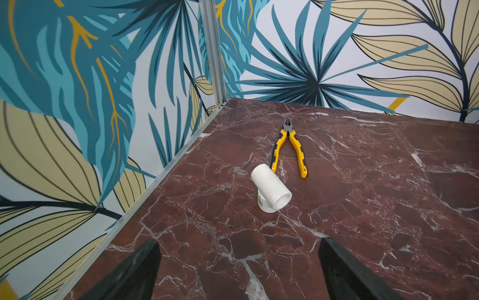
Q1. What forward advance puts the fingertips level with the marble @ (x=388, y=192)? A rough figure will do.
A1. roughly 6 in

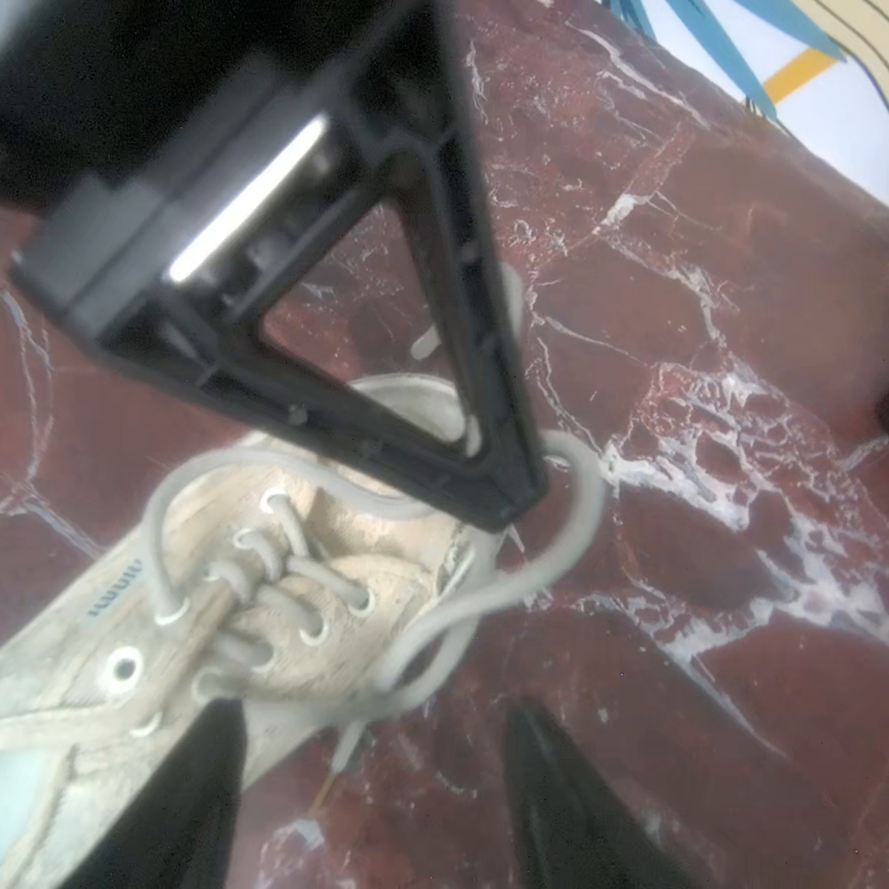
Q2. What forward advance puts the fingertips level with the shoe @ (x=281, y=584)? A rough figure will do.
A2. roughly 2 in

